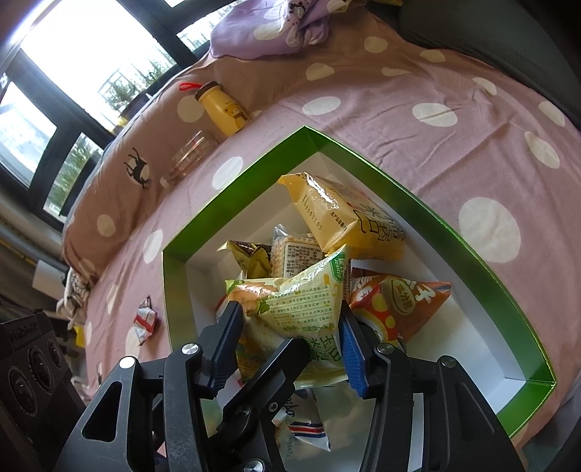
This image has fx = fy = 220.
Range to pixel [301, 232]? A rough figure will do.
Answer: 0.22 m
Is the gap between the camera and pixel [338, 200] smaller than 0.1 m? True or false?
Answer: false
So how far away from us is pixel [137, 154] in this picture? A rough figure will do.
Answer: 0.42 m
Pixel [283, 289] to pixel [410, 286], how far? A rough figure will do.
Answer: 0.07 m
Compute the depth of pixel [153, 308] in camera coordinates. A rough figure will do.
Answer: 0.30 m
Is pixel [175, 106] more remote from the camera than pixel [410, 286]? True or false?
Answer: true
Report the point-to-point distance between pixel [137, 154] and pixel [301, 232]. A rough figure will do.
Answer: 0.49 m
